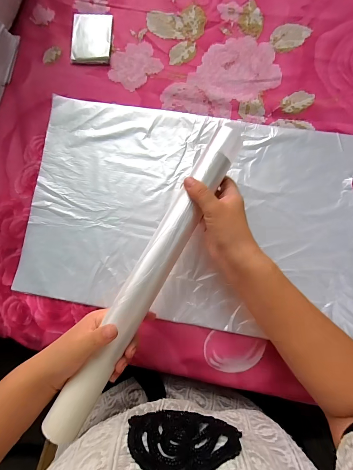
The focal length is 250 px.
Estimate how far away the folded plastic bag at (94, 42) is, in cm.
40.6
